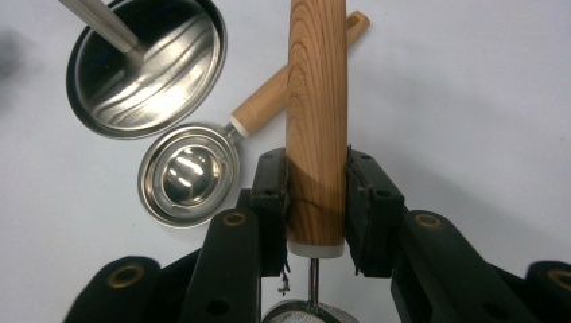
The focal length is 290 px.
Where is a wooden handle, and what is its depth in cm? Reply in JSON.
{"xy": [315, 132], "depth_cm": 9.6}
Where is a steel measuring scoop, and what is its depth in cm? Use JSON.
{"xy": [189, 171], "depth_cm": 20.2}
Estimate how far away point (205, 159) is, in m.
0.20
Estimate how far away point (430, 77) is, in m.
0.20
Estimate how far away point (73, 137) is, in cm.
24.3
